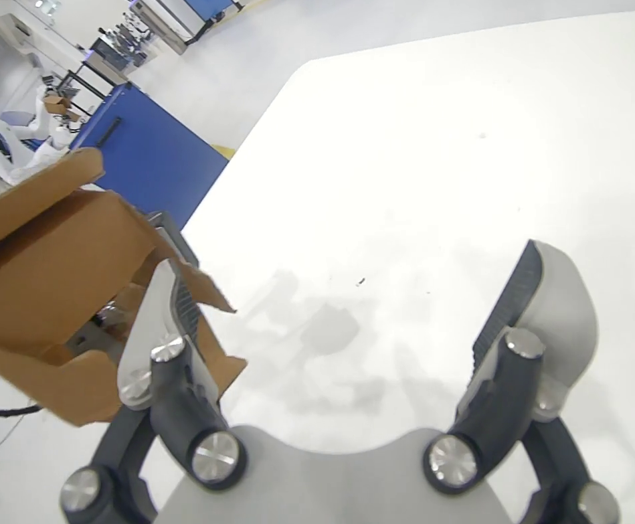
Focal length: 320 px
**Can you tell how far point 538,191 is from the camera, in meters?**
Approx. 0.27m

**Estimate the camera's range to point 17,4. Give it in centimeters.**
Approx. 436cm

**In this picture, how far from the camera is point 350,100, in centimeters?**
Approx. 52cm

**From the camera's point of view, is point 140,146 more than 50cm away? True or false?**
True

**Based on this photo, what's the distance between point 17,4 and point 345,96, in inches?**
Approx. 274in

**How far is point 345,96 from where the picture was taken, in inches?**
Approx. 21in

